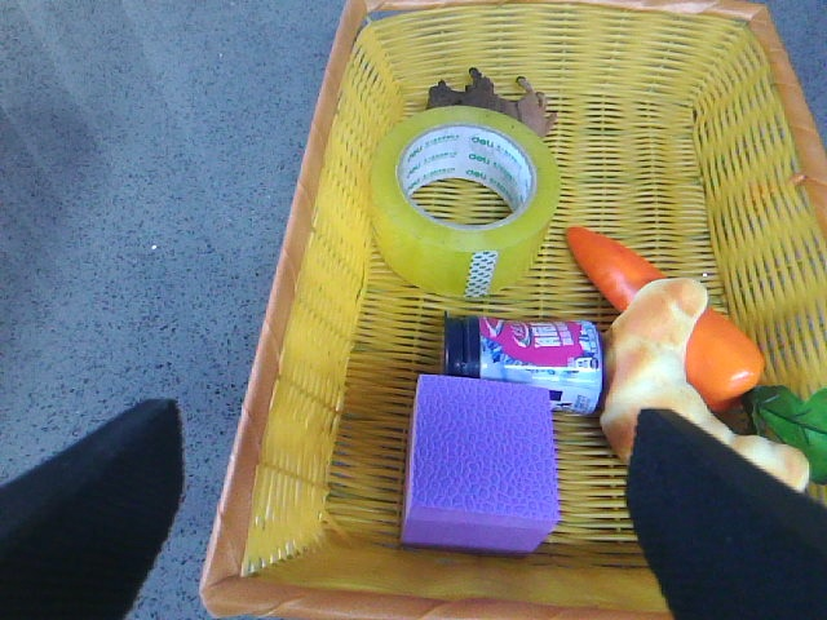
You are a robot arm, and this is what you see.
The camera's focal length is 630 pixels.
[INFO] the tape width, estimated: 10.7 cm
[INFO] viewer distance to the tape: 40.6 cm
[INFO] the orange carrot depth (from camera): 32.1 cm
